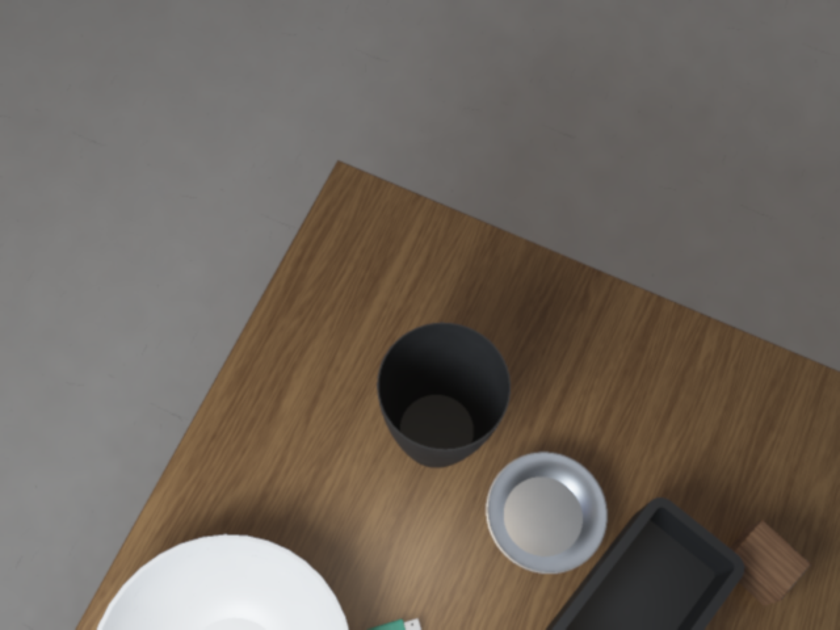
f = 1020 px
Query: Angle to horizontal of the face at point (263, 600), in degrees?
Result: 35 degrees
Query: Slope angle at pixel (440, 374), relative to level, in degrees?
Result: 81 degrees
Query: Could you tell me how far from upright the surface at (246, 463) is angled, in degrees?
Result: 90 degrees
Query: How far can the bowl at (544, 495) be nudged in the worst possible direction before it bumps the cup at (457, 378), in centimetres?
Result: 3 centimeters
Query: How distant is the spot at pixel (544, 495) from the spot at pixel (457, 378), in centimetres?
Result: 12 centimeters
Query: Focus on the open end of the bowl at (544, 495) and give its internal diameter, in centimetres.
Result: 10 centimeters
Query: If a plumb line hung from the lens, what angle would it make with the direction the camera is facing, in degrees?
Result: 21 degrees
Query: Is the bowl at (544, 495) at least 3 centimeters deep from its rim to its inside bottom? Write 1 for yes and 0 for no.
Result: 0
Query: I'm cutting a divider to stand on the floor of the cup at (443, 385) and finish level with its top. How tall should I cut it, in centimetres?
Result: 13 centimeters
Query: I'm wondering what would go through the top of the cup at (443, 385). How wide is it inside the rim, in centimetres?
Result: 10 centimeters
